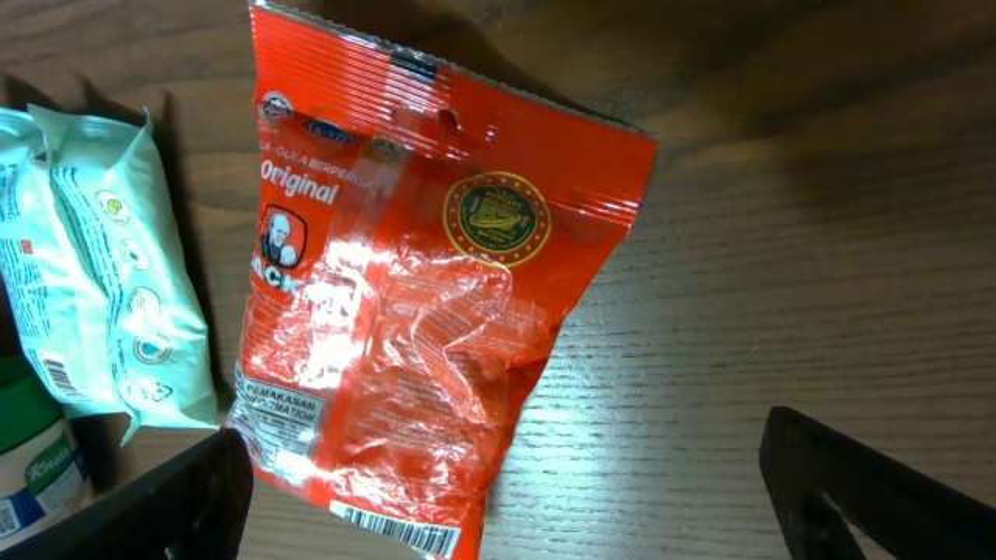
To center the green-lidded jar at pixel (47, 492) on the tool axis, the gripper moves 7 inches to the left and 4 inches down.
The off-center distance of the packet at pixel (112, 329) from the gripper centerline is 6 inches to the left.
In the photo, the red snack bag at pixel (455, 192) is found to the left of the gripper.
Measured along the approach axis, the fingertips are short of the packet at pixel (112, 329) by 4 inches.
In the wrist camera image, pointing straight at the red snack bag at pixel (455, 192) requires the gripper to move up.
